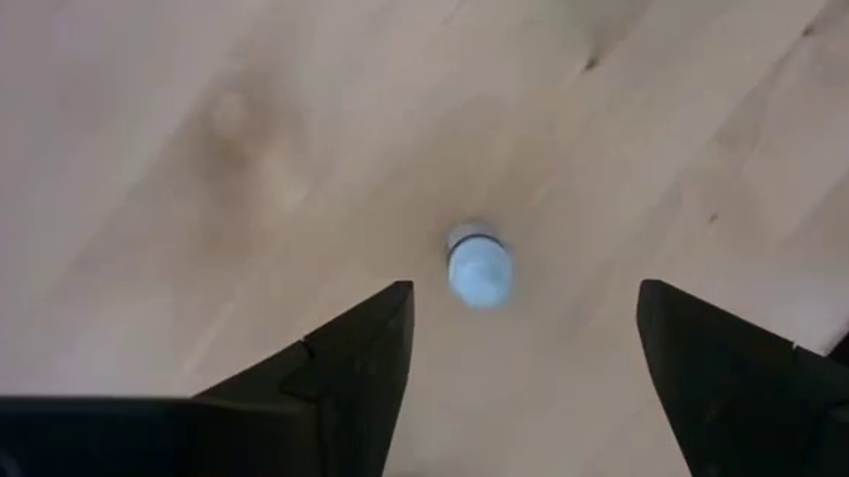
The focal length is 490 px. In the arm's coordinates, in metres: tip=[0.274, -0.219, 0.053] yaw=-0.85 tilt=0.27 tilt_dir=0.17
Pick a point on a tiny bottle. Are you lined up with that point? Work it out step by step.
Tiny bottle: at (477, 268)
Spot straight below the gripper: (488, 272)
Error right in the picture ≈ -0.003 m
Error up in the picture ≈ 0.001 m
Picture right, in the arm's axes = (cos(yaw), sin(yaw)) = (cos(-0.85), sin(-0.85)) = (0.660, -0.751)
Picture up, in the arm's axes = (-sin(yaw), cos(yaw)) = (0.751, 0.660)
Move = error right × picture right + error up × picture up = -0.003 × (0.660, -0.751) + 0.001 × (0.751, 0.660) = (-0.001, 0.003) m
Target = tip + move = (0.274, -0.219) + (-0.001, 0.003) = (0.273, -0.216) m
Length of the move = √((-0.001)² + 0.003²) = 0.003 m
Lined up (within 0.02 m)? 0.003 < 0.02, so yes
